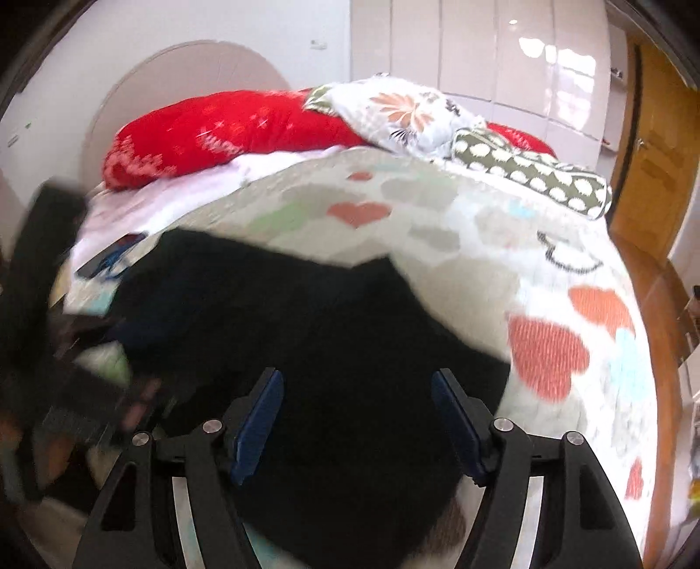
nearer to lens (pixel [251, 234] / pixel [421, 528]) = pixel [421, 528]
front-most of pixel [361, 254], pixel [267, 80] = pixel [361, 254]
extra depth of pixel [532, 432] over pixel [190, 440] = 8 centimetres
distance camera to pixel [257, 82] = 126 centimetres
